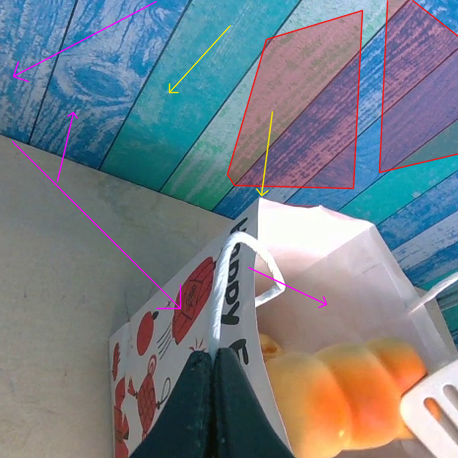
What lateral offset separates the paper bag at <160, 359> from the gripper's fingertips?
1.4 inches to the left
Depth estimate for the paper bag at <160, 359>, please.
approx. 10.6 inches
